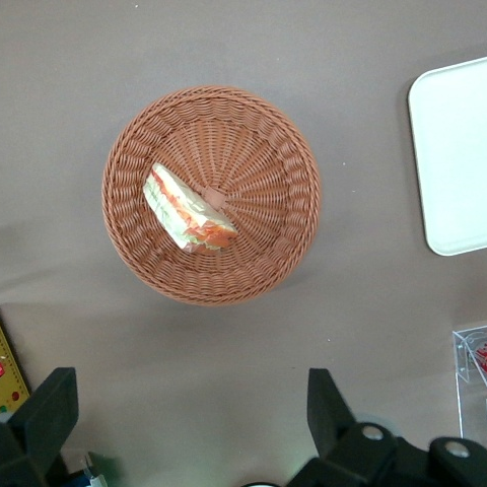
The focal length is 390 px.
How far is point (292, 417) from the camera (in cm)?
66.1
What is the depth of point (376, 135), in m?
0.560
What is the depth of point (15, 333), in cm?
63.2
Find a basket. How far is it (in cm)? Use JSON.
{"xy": [220, 137], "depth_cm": 55.1}
